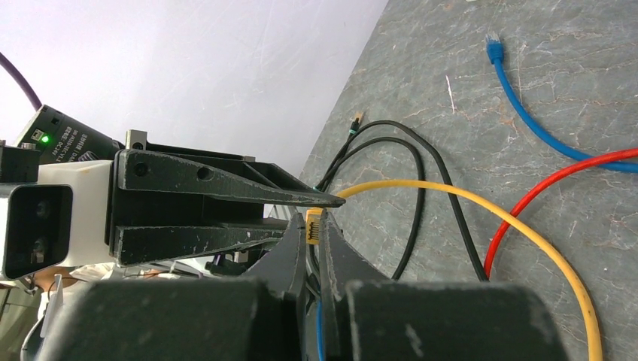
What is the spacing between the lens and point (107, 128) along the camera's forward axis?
0.70 m

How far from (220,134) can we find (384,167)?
1.474 feet

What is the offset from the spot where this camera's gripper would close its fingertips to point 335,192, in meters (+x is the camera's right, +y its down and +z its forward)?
(0.034, 0.001, 0.426)

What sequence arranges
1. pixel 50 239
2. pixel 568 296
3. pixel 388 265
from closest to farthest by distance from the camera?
pixel 50 239, pixel 568 296, pixel 388 265

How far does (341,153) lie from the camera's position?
58.9 cm

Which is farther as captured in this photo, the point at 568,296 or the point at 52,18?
the point at 52,18

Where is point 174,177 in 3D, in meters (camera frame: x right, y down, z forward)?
(-0.079, -0.003, 0.180)

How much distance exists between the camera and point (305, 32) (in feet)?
2.39

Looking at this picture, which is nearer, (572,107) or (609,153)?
(609,153)

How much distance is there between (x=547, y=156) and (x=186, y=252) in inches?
10.76

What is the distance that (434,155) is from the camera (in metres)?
0.36

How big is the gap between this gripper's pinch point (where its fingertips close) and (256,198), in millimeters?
49

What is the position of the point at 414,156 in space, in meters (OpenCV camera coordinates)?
(0.119, -0.032, 0.398)

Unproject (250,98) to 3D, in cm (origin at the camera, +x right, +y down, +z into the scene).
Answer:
(-15.4, -19.3, 74.9)

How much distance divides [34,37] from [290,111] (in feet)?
1.69

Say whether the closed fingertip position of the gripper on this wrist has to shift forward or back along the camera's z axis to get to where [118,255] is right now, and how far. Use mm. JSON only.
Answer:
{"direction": "forward", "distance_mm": 21}

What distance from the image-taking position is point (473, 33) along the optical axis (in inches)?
15.54

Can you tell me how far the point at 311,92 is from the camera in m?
0.77

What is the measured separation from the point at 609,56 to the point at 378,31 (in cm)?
49.8

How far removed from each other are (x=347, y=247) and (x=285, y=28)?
718 millimetres

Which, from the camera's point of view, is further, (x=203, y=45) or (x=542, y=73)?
(x=203, y=45)

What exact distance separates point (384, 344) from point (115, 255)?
0.609 feet

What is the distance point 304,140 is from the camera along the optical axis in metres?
0.81

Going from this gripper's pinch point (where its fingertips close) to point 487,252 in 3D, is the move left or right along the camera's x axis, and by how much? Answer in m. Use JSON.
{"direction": "right", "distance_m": 0.139}

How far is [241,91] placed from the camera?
73.9cm

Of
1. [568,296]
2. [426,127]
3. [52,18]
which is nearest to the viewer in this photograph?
[568,296]

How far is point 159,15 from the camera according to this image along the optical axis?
651 mm
